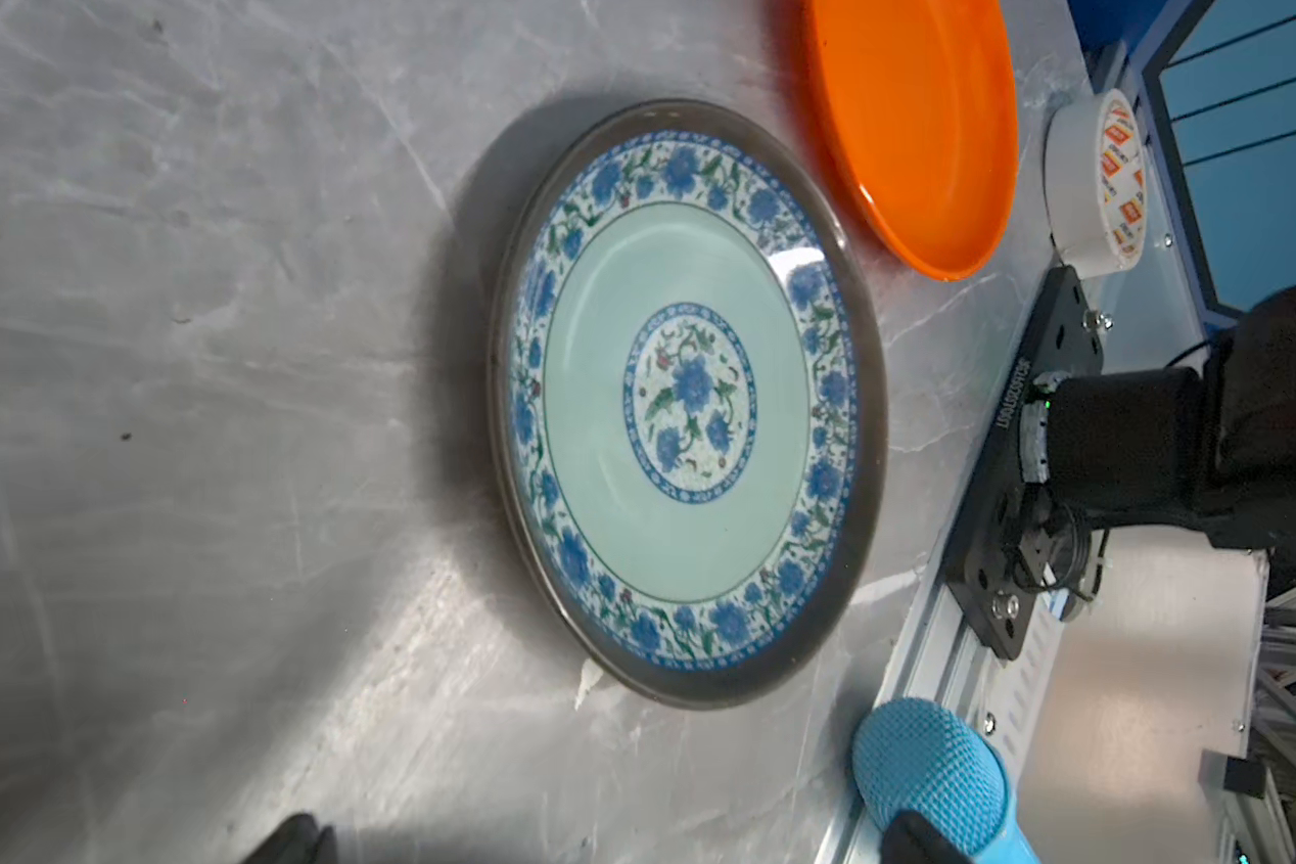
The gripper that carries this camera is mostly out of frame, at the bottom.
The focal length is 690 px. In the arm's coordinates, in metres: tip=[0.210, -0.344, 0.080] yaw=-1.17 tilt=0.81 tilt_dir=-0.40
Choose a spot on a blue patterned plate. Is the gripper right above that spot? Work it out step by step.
Blue patterned plate: at (688, 351)
Spot straight below the gripper: (405, 731)
Offset right in the picture: about 0.083 m
Offset up in the picture: about 0.088 m
Picture right, in the arm's axes = (cos(yaw), sin(yaw)) = (cos(-1.17), sin(-1.17)) = (0.390, -0.921)
Picture up, in the arm's axes = (-sin(yaw), cos(yaw)) = (0.921, 0.390)
Move = offset right * picture right + offset up * picture up = 0.083 * (0.390, -0.921) + 0.088 * (0.921, 0.390) = (0.113, -0.042) m
New position = tip + move = (0.210, -0.344) + (0.113, -0.042) = (0.323, -0.386) m
Distance to move = sqrt(0.113^2 + (-0.042)^2) = 0.121 m
Lined up (within 0.02 m)? 0.121 >= 0.02, so no
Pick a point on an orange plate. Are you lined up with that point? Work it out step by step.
Orange plate: at (907, 27)
Spot straight below the gripper: (405, 731)
Offset right in the picture: about 0.203 m
Offset up in the picture: about 0.228 m
Picture right, in the arm's axes = (cos(yaw), sin(yaw)) = (cos(-1.17), sin(-1.17)) = (0.390, -0.921)
Picture up, in the arm's axes = (-sin(yaw), cos(yaw)) = (0.921, 0.390)
Move = offset right * picture right + offset up * picture up = 0.203 * (0.390, -0.921) + 0.228 * (0.921, 0.390) = (0.289, -0.098) m
New position = tip + move = (0.210, -0.344) + (0.289, -0.098) = (0.499, -0.442) m
Distance to move = sqrt(0.289^2 + (-0.098)^2) = 0.305 m
Lined up (within 0.02 m)? 0.305 >= 0.02, so no
